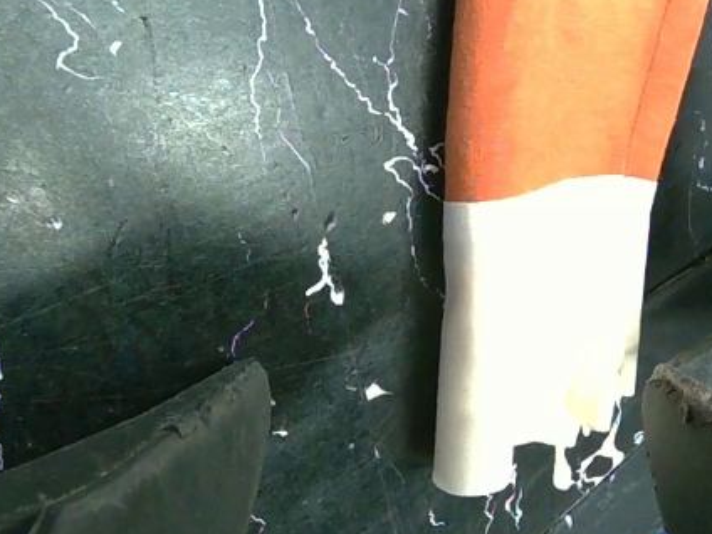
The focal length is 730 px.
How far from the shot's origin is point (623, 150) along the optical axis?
0.18 m

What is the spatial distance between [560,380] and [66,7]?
14.5cm

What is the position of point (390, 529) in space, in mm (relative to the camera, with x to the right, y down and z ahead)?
(10, 71, 195)

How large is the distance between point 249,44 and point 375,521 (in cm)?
12.2

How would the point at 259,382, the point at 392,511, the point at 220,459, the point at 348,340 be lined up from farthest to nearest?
1. the point at 392,511
2. the point at 348,340
3. the point at 259,382
4. the point at 220,459

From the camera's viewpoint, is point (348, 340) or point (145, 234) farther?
point (348, 340)

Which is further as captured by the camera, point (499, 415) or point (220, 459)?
point (499, 415)

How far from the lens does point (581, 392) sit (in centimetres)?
20.4

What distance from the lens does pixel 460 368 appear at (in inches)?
6.85

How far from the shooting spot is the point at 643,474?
28.1 centimetres

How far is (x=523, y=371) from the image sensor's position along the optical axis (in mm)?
181

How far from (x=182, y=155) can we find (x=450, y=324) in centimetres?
7.4

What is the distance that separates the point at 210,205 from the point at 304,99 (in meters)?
0.03

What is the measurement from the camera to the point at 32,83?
0.12m

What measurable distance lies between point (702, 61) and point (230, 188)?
6.50 inches

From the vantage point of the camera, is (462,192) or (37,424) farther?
(462,192)

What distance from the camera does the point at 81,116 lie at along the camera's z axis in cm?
12.2

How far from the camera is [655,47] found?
17.9cm

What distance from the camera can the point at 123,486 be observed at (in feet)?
0.30

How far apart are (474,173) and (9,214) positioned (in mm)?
89

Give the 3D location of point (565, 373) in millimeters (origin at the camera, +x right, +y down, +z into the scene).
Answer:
(59, 30, 197)

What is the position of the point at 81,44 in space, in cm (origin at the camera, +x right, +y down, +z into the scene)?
(-4.1, -3.4, 11.9)

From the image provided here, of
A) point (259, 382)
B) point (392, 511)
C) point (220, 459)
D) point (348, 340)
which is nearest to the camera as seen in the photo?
point (220, 459)
